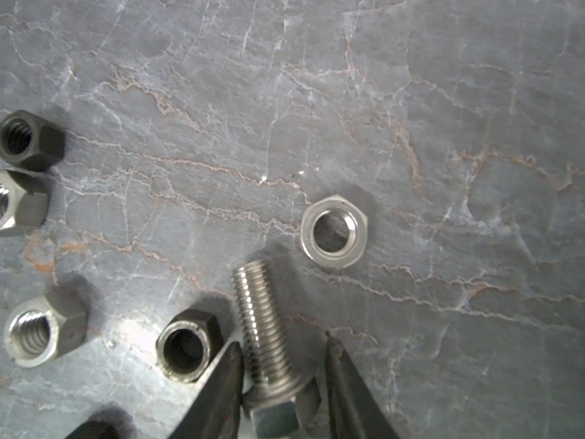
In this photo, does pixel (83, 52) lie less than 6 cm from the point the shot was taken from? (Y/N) N.
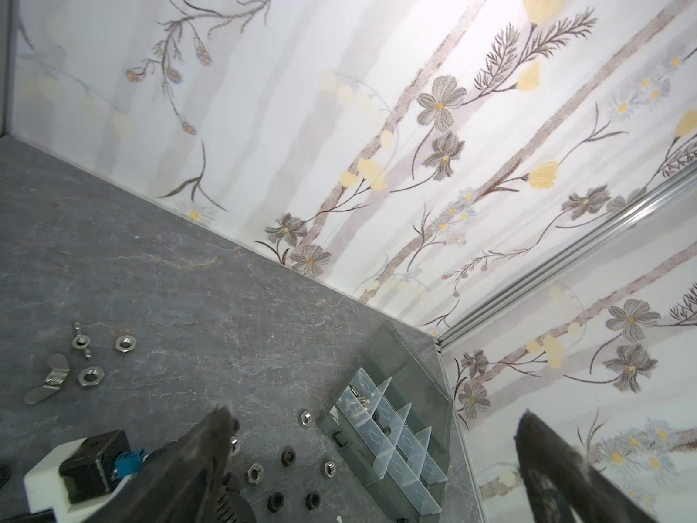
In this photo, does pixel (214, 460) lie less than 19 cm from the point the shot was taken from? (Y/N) Y.
